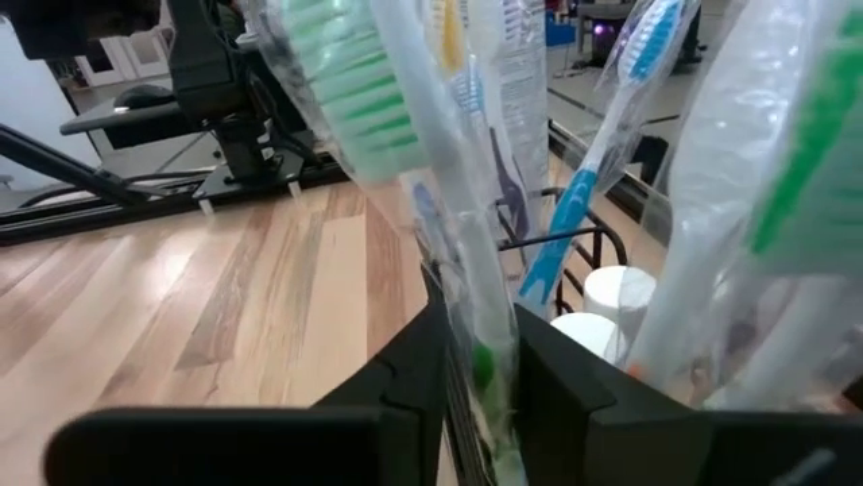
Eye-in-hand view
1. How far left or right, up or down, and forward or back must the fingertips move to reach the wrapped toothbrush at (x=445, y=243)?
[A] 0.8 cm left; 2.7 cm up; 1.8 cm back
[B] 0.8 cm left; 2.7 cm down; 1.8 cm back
A
